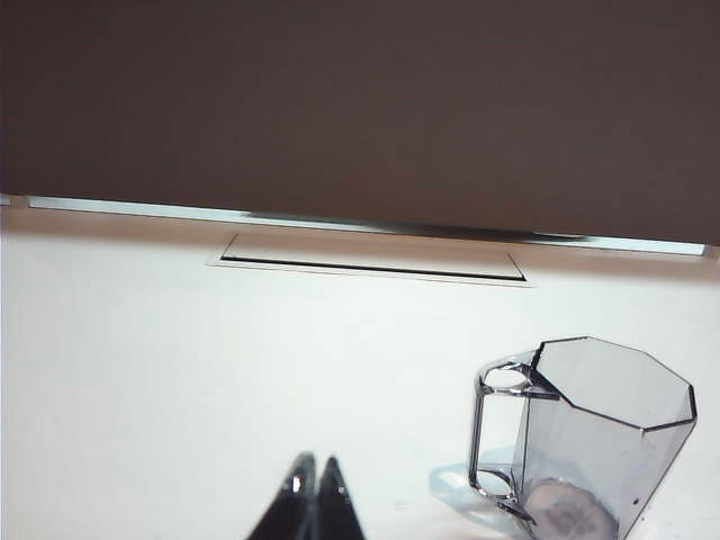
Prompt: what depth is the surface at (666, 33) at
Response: 61.6 cm.

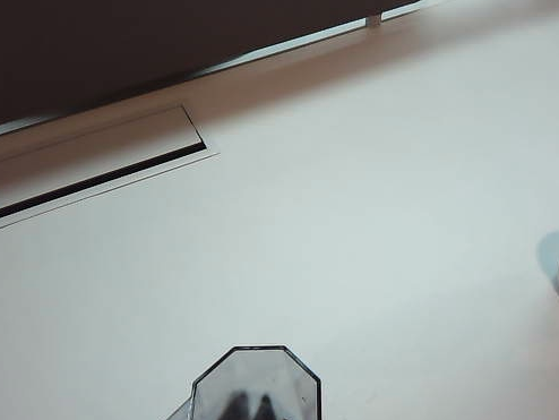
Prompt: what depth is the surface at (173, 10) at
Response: 60.9 cm.

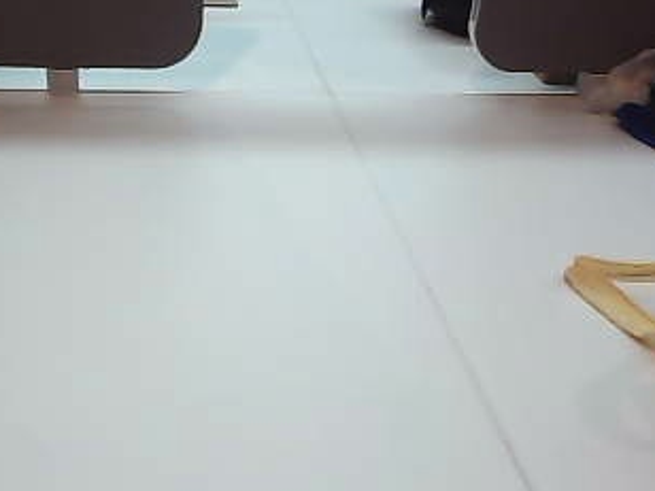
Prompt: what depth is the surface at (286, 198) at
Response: 57.1 cm.

